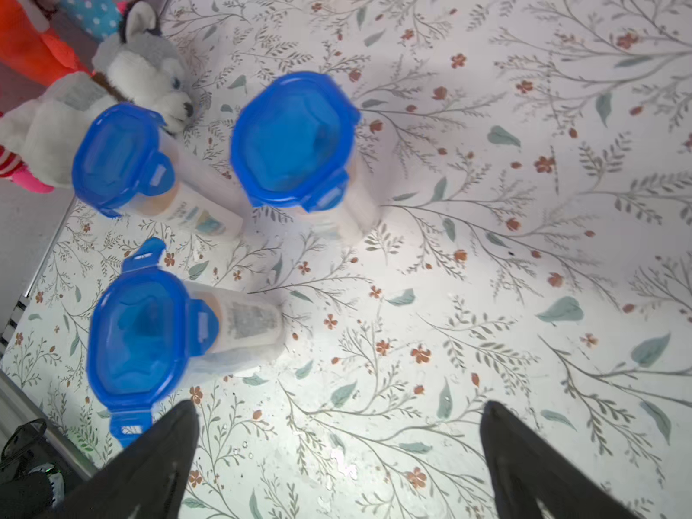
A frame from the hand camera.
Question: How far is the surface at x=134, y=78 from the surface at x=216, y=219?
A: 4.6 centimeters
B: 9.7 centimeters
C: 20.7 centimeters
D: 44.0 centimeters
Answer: C: 20.7 centimeters

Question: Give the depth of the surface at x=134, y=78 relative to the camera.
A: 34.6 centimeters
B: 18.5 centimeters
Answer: A: 34.6 centimeters

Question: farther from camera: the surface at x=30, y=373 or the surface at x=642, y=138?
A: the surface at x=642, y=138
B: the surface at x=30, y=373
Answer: B: the surface at x=30, y=373

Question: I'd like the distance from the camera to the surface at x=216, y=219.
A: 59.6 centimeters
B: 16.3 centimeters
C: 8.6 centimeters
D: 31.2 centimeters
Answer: D: 31.2 centimeters

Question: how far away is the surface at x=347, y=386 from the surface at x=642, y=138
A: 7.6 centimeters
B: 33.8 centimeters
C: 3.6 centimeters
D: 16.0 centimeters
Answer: B: 33.8 centimeters

